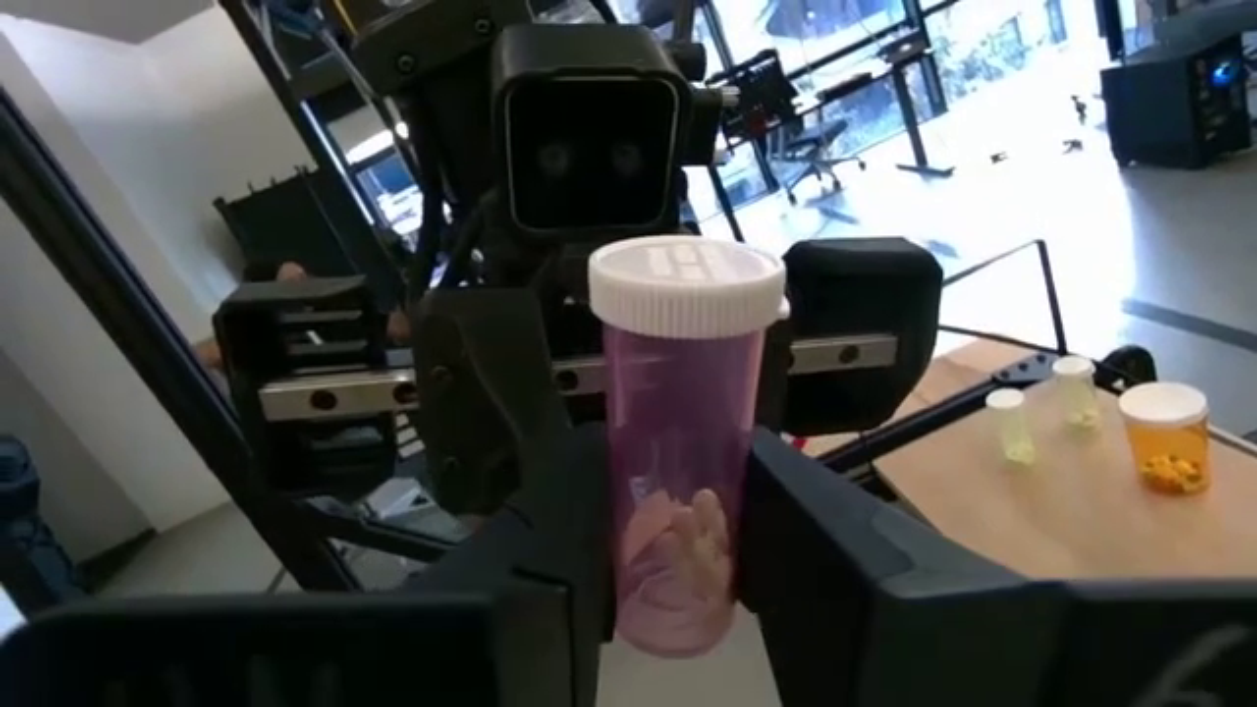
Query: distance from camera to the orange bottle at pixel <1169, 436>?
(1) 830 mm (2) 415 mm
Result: (2) 415 mm
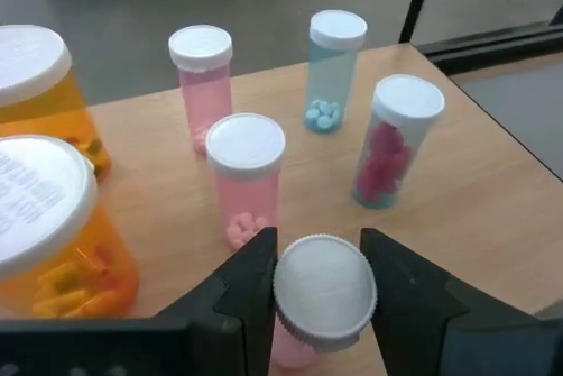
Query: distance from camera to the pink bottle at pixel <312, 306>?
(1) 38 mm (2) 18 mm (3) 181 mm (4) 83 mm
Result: (4) 83 mm
